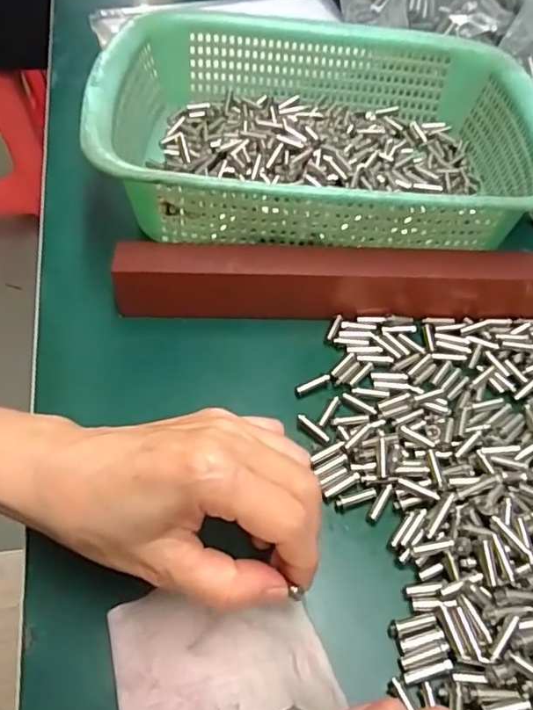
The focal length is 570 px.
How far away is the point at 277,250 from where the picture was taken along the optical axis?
0.340m

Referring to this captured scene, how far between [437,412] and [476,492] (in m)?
0.053

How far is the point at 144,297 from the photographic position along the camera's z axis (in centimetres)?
33.7

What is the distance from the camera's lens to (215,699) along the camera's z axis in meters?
0.221

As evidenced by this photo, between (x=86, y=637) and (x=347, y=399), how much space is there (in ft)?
0.555

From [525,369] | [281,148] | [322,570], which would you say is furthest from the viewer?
[281,148]

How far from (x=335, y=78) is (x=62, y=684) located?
0.455m

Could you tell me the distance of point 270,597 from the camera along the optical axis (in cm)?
21.8

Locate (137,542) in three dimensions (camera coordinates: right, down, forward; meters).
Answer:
(-0.047, 0.068, 0.207)

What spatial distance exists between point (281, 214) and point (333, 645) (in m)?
0.233

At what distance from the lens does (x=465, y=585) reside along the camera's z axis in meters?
0.241

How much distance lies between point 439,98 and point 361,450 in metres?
0.336

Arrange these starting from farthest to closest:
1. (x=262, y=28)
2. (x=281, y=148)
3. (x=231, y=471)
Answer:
(x=262, y=28) > (x=281, y=148) > (x=231, y=471)

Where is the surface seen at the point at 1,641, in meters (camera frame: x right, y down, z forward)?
(-0.186, 0.201, 0.403)

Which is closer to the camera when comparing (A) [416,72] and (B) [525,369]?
(B) [525,369]

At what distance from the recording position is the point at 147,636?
0.765 ft

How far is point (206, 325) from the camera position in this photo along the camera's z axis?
0.351 meters

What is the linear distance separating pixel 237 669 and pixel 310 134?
0.336 metres

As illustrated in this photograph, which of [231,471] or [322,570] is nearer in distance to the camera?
[231,471]

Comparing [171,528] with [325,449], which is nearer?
[171,528]

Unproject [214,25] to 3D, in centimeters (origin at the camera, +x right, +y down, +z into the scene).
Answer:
(-4.0, -25.3, 44.4)

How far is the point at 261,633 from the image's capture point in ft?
0.776

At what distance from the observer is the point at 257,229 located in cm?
35.2
